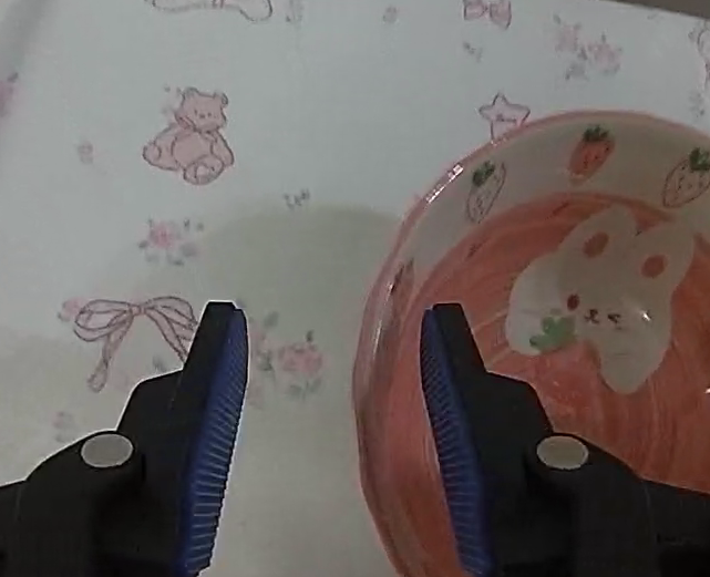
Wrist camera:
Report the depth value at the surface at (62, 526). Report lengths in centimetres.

Somewhere near 7.1 cm.

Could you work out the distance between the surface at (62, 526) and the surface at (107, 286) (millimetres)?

Looks like 104 mm.

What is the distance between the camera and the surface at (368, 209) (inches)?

7.3 in or so.

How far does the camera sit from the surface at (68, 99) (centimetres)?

About 17.8 cm from the camera.

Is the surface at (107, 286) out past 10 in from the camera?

No

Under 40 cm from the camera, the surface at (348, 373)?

Yes

